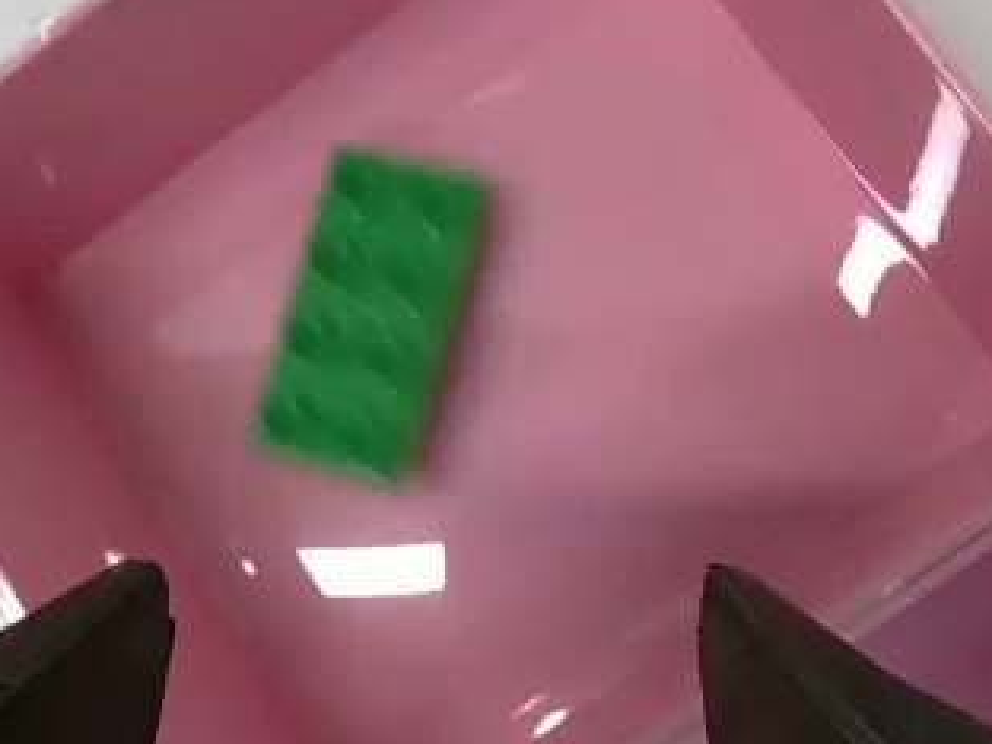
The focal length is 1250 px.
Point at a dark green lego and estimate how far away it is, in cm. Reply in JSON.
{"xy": [367, 341], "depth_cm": 24.8}
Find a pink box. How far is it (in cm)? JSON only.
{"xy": [799, 335], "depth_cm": 24.9}
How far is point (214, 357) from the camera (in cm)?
26.6
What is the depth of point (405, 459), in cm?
25.0
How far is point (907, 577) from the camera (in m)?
0.179
